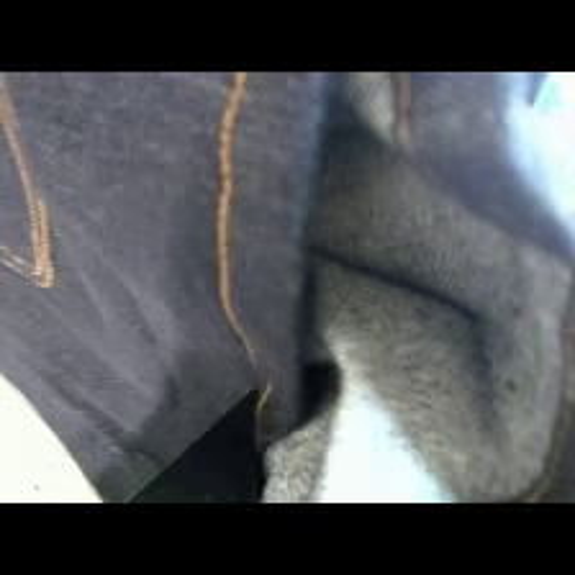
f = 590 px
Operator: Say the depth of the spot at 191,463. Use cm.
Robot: 13.8
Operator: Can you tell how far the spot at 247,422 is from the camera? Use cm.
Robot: 16.6
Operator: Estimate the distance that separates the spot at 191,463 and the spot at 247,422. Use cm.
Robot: 3.1
